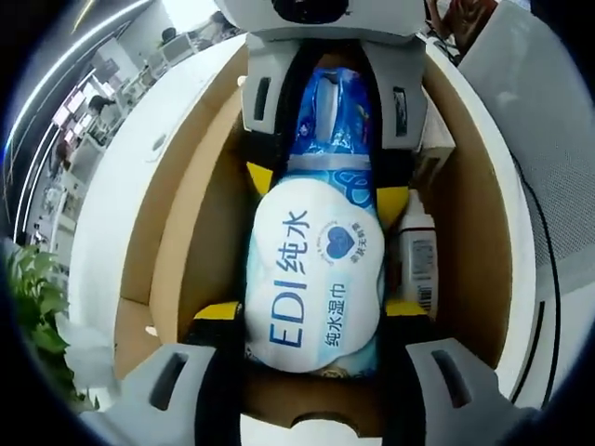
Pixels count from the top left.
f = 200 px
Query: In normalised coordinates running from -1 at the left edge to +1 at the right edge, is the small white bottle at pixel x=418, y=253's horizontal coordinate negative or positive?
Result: positive
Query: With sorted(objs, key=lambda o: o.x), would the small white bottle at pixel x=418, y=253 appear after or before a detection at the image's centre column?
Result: after
